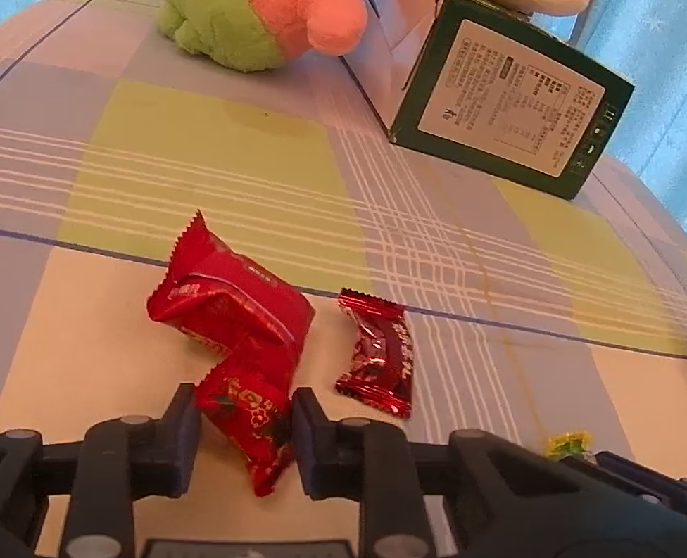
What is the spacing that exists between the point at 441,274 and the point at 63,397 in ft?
0.664

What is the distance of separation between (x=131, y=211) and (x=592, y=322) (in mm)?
285

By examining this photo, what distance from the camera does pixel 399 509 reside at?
0.236 feet

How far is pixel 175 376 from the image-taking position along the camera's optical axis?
177 millimetres

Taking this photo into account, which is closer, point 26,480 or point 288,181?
point 26,480

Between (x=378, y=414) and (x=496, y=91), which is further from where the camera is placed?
(x=496, y=91)

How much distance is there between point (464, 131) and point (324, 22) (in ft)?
0.444

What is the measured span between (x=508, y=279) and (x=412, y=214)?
0.235 feet

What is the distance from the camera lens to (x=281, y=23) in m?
0.356

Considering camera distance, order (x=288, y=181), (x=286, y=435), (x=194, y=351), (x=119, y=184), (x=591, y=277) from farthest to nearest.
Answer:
(x=591, y=277) > (x=288, y=181) > (x=119, y=184) > (x=194, y=351) > (x=286, y=435)

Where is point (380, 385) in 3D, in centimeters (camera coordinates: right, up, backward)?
(1.5, -4.1, -20.2)

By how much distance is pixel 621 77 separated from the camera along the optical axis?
15.25 inches

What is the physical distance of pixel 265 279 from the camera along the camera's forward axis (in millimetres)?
181

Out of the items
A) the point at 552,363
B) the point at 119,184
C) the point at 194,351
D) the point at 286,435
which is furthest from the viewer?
the point at 552,363

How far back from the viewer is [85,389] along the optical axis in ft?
0.519

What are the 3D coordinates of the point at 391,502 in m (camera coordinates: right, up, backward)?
(0.008, -0.033, -0.074)

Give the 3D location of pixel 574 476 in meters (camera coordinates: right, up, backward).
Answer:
(0.042, -0.034, -0.082)

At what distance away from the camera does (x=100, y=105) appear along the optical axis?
0.933 ft

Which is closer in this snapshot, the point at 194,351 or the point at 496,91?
the point at 194,351

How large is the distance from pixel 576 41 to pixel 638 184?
0.704 ft

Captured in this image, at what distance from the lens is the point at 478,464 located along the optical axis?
3.45 inches

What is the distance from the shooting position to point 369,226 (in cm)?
29.3

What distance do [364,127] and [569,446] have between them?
0.279m
